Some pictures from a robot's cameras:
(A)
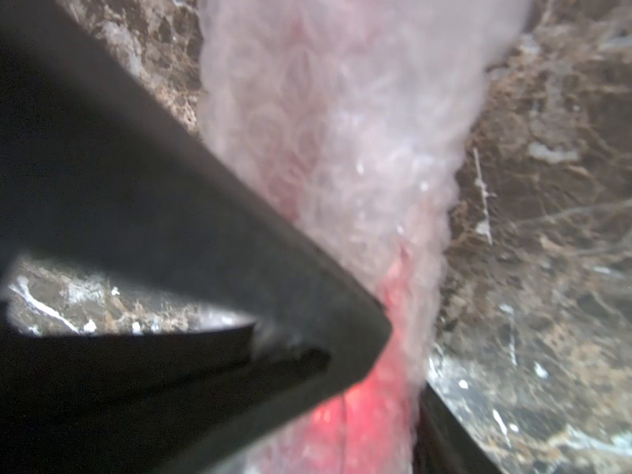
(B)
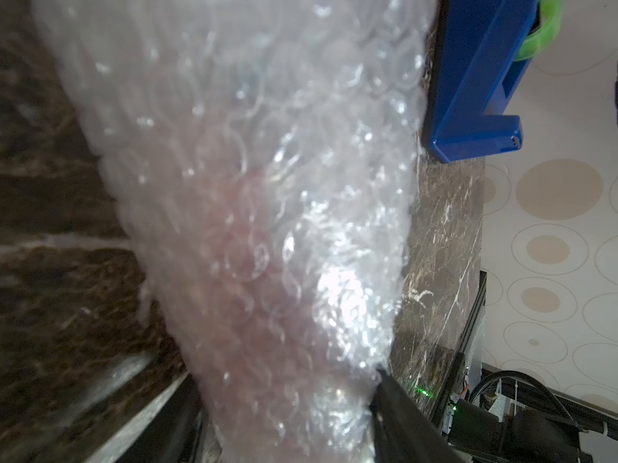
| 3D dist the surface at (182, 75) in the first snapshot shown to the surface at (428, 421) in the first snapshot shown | 16 centimeters |
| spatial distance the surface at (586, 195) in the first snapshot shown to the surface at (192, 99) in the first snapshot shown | 17 centimeters |
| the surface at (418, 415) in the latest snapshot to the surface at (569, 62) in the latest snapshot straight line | 56 centimeters |
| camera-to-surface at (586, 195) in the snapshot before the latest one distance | 9 centimeters |
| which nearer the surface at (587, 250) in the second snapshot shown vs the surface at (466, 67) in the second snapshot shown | The surface at (466, 67) in the second snapshot shown |
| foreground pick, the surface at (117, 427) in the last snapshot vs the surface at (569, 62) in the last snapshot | The surface at (117, 427) in the last snapshot |
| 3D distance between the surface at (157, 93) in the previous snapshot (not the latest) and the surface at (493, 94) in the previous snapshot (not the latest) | 15 centimeters |
